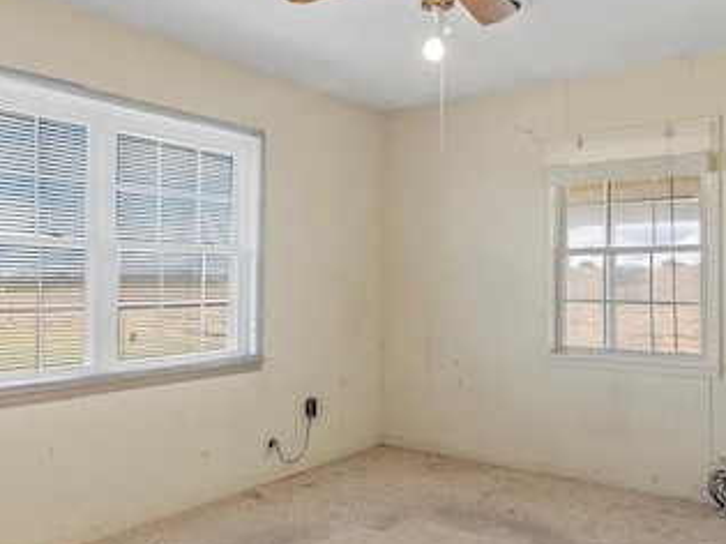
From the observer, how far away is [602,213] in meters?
4.31

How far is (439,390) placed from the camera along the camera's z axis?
490 cm

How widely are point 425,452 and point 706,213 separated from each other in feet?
7.97

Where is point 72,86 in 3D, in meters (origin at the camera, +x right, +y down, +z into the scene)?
(-1.35, -0.86, 3.20)

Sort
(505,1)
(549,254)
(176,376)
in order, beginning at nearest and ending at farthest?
1. (505,1)
2. (176,376)
3. (549,254)

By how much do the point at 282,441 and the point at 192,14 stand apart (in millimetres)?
2520

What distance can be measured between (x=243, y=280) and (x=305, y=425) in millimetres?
1060

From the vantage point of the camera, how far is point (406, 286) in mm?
5076

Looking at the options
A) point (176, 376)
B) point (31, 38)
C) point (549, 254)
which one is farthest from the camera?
point (549, 254)

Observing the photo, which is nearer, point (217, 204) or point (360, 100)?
point (217, 204)

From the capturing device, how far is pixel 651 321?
4122mm

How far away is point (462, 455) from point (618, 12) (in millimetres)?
2967

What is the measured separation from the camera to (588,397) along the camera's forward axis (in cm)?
425

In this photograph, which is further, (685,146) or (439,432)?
(439,432)

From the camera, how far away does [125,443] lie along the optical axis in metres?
3.42

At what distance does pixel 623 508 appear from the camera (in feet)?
12.2

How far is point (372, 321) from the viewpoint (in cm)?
509

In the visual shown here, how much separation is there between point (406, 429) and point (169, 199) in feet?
8.03

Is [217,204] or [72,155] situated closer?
[72,155]

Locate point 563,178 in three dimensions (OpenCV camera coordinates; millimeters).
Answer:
(1274, -591, 4360)

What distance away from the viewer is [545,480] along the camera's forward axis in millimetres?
4261

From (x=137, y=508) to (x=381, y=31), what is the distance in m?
2.70

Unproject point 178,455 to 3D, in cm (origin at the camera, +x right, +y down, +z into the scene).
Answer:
(-98, 98, 366)
